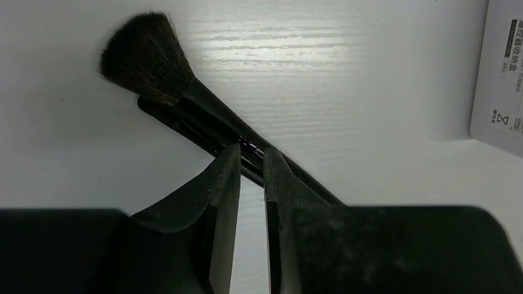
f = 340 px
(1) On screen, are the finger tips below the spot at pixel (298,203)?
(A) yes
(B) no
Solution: (B) no
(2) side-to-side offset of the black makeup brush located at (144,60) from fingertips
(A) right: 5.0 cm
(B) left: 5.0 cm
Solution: (B) left: 5.0 cm
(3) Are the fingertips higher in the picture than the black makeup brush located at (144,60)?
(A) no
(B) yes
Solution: (A) no
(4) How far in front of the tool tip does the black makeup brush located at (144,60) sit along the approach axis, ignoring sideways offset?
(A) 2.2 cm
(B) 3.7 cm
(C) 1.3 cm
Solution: (B) 3.7 cm
